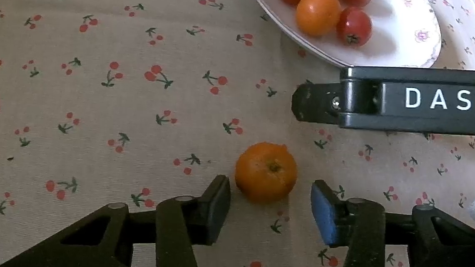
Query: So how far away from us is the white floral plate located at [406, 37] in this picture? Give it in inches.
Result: 10.3 in.
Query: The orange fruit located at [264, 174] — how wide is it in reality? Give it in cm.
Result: 3.3 cm.
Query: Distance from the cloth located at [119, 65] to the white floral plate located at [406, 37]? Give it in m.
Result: 0.238 m.
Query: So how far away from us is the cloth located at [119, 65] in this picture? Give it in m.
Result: 0.181 m.
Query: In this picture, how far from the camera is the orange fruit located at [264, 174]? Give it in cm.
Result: 15.8 cm.
